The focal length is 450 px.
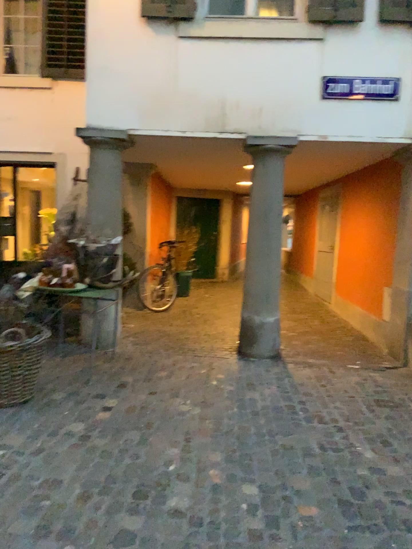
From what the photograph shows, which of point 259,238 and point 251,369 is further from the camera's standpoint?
point 259,238

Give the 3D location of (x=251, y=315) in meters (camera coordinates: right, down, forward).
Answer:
(0.48, 0.49, 4.73)

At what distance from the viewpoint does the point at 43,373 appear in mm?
3650

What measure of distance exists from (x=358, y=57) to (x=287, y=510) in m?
4.05

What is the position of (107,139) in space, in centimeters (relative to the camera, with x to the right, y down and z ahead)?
(-101, -133, 470)

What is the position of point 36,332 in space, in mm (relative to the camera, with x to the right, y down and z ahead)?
(-1184, 449, 3191)

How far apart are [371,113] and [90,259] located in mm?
3033

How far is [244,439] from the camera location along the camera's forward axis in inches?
114

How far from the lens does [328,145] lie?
15.2 feet

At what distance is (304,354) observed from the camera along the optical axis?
4930 mm

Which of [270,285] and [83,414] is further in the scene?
[270,285]

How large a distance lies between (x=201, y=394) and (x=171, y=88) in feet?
9.65

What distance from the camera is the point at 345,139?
4.52 m

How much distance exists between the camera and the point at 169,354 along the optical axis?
474 cm

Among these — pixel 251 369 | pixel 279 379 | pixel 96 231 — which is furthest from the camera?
pixel 96 231

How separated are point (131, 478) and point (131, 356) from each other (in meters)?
2.21

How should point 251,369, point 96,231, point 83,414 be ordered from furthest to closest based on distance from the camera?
point 96,231, point 251,369, point 83,414

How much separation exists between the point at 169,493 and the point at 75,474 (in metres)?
0.51

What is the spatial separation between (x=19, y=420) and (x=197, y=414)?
3.89 feet

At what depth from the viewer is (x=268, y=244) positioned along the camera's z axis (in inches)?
183

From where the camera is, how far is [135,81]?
4500mm

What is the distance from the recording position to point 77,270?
3.84 metres

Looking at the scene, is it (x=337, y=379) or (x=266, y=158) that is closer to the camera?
(x=337, y=379)
